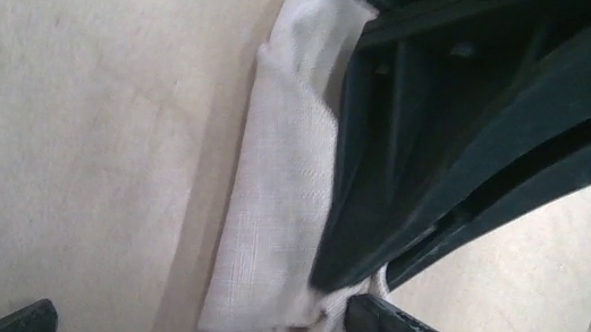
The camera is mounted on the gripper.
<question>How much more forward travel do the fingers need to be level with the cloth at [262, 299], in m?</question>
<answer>0.011 m</answer>
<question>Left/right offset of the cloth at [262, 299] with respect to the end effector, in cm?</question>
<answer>1.8 cm to the right</answer>
